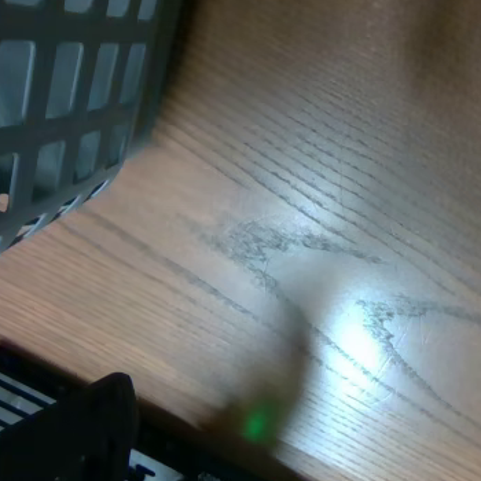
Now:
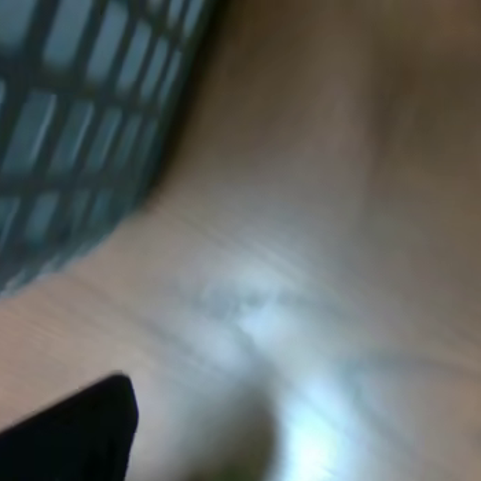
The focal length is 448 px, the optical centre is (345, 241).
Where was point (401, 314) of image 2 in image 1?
[440, 263]
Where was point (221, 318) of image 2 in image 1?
[244, 259]
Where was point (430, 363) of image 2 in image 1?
[470, 317]
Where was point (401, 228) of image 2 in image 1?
[445, 166]
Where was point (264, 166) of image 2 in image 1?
[282, 91]
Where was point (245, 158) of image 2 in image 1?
[259, 81]
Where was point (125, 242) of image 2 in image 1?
[139, 177]
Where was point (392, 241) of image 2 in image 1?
[432, 181]
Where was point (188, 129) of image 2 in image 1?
[193, 46]
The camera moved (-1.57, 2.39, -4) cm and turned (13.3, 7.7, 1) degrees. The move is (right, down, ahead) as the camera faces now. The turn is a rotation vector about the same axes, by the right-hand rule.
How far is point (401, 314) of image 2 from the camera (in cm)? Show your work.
In image 1: (440, 263)
Lens distortion: small
With the camera's turn undone = (440, 263) rotated by (-13.3, -7.7, -1) degrees = (382, 368)
Disparity in y = 368 − 314 = 54 px
Pixels from centre = 368 − 241 = 127 px
Depth = (focal length × move down − pixels from centre × move ahead) / disparity = (448 × 2.39 − 127 × (-4)) / 54 = (1070.72 − (-508)) / 54 = 1578.72 / 54 = 29.2 cm
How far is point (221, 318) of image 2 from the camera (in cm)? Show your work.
In image 1: (244, 259)
Lens distortion: small
With the camera's turn undone = (244, 259) rotated by (-13.3, -7.7, -1) degrees = (174, 372)
Disparity in y = 372 − 318 = 54 px
Pixels from centre = 372 − 241 = 131 px
Depth = (focal length × move down − pixels from centre × move ahead) / disparity = (448 × 2.39 − 131 × (-4)) / 54 = (1070.72 − (-524)) / 54 = 1594.72 / 54 = 29.5 cm
